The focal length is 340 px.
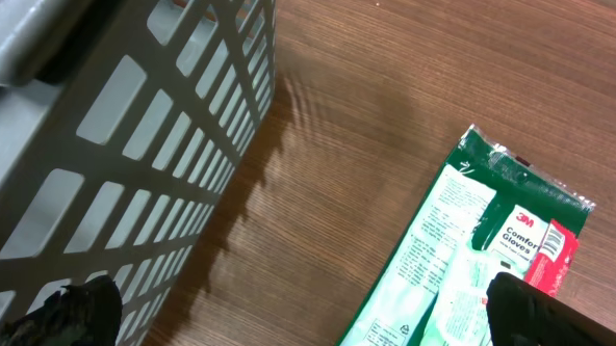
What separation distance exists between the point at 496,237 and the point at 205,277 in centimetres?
27.4

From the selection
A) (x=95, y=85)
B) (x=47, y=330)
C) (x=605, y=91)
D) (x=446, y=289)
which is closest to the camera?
(x=47, y=330)

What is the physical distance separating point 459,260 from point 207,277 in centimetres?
22.7

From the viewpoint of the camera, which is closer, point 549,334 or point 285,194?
point 549,334

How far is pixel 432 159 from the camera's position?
33.5cm

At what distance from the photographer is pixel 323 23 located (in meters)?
0.368

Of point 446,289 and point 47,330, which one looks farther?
point 446,289

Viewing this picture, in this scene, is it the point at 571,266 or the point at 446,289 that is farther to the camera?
the point at 571,266

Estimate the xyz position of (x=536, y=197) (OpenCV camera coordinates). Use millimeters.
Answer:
(218, 24, 316)

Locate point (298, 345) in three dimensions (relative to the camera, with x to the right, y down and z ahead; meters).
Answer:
(-0.009, 0.158, 0.305)

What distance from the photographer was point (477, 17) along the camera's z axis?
0.365 m

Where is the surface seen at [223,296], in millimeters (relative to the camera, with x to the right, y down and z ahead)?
(-79, 116, 316)

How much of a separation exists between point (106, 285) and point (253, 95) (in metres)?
0.211

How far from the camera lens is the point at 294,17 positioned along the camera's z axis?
370 mm

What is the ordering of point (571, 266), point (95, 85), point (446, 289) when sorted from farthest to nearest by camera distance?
point (571, 266) → point (446, 289) → point (95, 85)

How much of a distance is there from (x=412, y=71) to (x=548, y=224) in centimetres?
19.9

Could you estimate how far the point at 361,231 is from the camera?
0.324 m

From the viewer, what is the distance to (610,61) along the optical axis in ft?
1.154

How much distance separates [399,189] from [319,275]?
4.45 inches

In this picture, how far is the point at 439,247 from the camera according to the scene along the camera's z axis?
1.007 feet

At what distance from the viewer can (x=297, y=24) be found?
368 millimetres

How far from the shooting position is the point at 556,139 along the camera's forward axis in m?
0.336

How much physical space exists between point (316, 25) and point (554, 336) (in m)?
0.359
